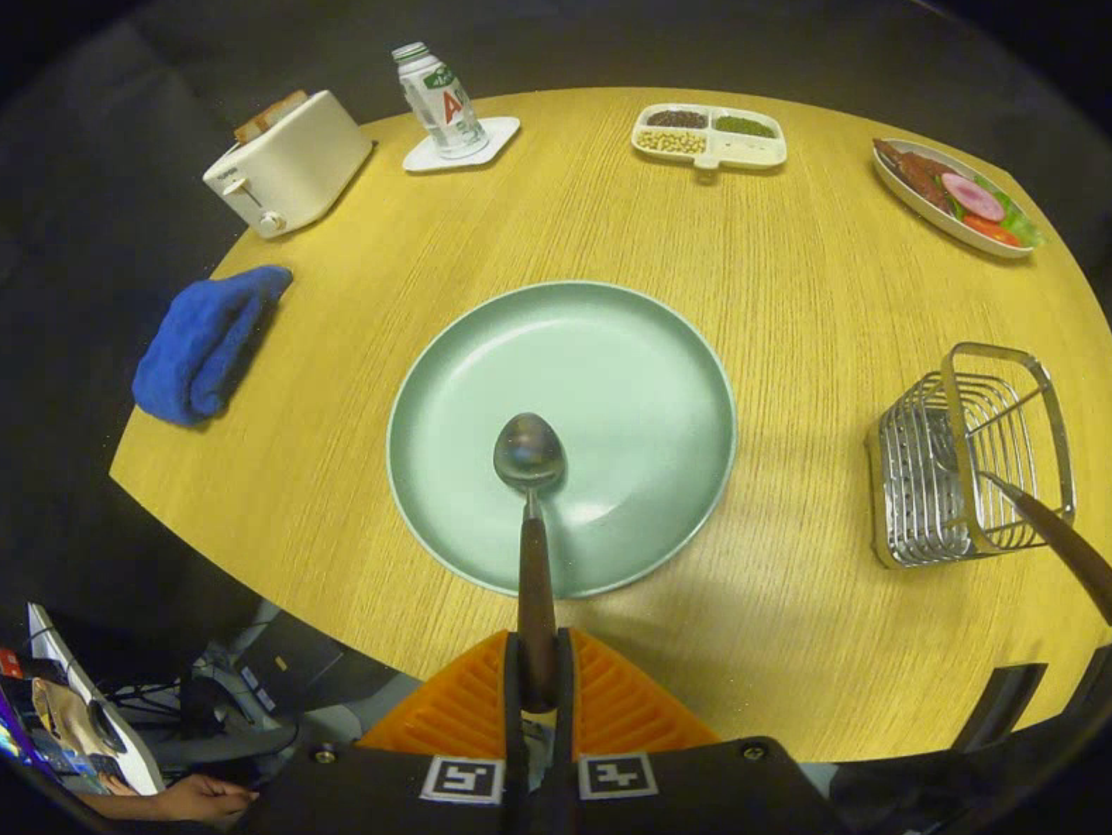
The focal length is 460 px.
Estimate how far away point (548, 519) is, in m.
0.248
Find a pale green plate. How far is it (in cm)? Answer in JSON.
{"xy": [646, 351], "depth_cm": 26.5}
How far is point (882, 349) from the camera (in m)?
0.229
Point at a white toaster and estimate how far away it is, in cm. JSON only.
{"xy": [288, 162], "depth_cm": 36.7}
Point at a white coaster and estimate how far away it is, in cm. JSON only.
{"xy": [495, 143], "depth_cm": 42.0}
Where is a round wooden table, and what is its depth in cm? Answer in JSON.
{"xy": [829, 281], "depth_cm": 25.9}
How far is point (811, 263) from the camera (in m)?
0.269
